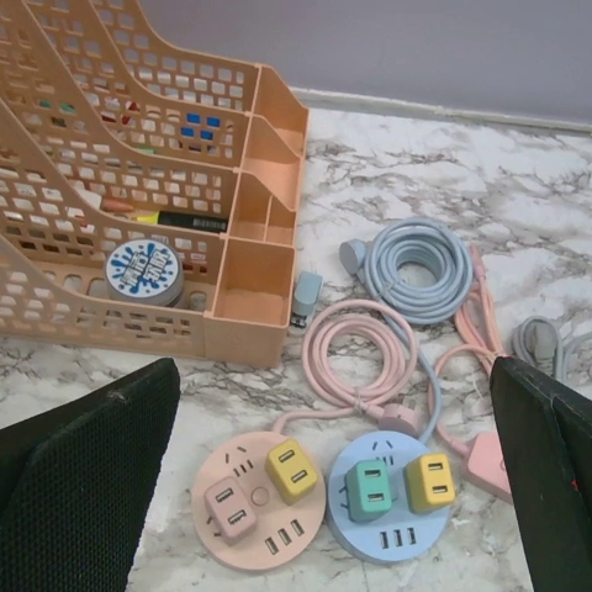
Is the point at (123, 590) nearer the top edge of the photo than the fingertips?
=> no
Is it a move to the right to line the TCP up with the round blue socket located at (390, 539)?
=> yes
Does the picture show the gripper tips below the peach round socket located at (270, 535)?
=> no
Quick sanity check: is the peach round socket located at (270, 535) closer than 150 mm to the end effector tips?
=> no
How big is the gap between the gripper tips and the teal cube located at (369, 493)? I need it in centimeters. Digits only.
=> 28.8
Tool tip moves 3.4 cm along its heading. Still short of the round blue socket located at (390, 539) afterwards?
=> yes
